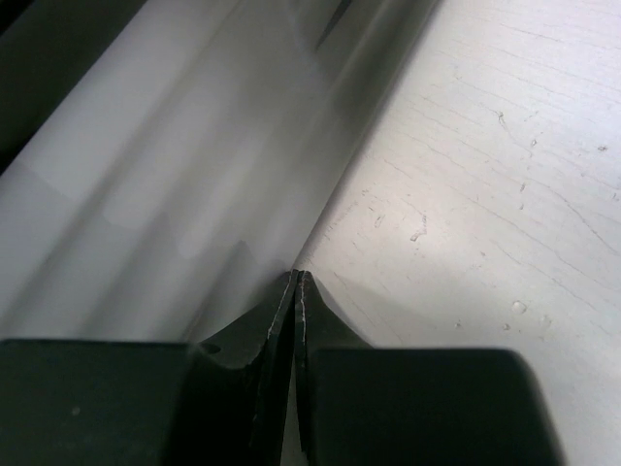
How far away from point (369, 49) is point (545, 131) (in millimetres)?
86

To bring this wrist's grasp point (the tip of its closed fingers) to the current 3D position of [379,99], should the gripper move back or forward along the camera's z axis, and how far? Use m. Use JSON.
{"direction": "forward", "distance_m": 0.025}

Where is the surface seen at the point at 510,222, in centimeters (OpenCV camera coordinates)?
(6.4, -0.5, 12.1)

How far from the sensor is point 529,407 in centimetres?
3.1

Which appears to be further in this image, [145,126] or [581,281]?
[145,126]

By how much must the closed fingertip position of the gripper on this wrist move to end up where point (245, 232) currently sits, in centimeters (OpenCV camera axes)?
(-2.0, -1.9, 0.3)

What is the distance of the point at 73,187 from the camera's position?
0.125 metres

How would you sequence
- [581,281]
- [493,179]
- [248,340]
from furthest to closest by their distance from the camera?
[493,179] > [581,281] > [248,340]

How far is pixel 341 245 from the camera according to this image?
148 mm

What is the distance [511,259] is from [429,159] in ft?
0.167

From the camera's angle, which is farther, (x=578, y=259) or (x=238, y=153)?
(x=238, y=153)

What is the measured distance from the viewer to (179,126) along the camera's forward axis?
13.7 centimetres

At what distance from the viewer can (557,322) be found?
103 mm

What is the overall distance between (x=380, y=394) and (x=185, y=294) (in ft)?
0.408

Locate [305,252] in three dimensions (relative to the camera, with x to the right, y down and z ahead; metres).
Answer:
(-0.002, 0.006, 0.156)

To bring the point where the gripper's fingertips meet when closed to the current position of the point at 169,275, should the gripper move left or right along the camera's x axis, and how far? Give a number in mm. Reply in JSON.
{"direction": "left", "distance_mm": 46}

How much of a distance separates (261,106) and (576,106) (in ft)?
0.371

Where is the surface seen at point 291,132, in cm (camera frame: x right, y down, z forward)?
(-0.8, -4.4, 15.8)

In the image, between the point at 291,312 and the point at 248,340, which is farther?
the point at 291,312

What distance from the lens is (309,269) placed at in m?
0.151

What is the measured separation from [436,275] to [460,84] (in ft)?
0.279

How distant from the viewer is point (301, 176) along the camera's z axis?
0.161 meters

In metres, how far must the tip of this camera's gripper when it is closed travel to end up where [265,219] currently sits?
0.028

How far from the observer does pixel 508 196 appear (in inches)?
4.93

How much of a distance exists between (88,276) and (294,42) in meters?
0.120

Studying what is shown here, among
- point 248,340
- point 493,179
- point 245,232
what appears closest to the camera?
point 248,340

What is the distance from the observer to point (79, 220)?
0.127m
